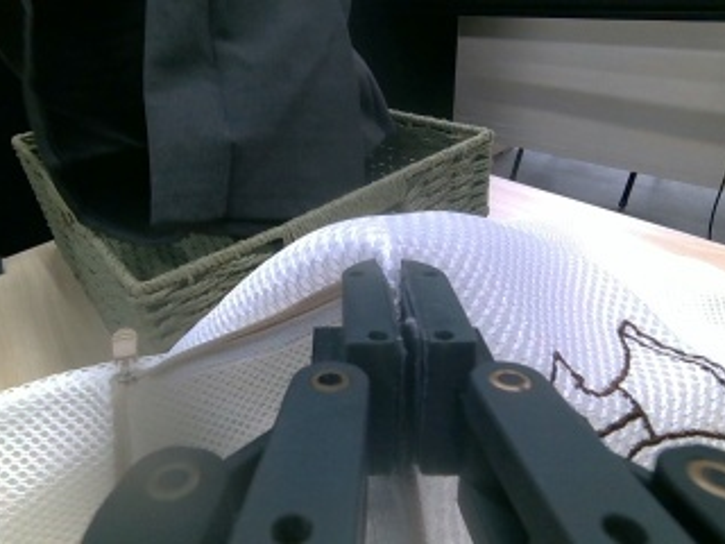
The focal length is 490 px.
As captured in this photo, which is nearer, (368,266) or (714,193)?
(368,266)

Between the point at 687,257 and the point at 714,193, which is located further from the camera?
the point at 714,193

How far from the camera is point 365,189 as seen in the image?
288 millimetres

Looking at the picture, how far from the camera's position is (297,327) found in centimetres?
14.0

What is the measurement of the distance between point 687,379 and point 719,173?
4.666ft

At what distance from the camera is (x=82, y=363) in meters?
0.366

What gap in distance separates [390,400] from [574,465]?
0.031 metres

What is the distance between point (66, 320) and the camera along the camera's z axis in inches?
16.32

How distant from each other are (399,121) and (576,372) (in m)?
0.297

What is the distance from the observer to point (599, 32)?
132.5 cm

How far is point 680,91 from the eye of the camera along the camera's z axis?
4.114 ft

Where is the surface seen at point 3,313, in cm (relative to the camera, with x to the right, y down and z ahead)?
(-32.8, 3.8, 43.5)

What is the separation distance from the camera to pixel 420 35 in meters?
1.215

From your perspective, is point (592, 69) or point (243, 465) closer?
point (243, 465)

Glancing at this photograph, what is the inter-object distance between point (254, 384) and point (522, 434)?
89 millimetres

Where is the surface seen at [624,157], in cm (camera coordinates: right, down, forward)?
(74.9, -32.9, 143.2)

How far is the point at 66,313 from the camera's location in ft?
1.388

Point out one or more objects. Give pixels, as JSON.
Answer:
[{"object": "basket", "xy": [295, 241]}]
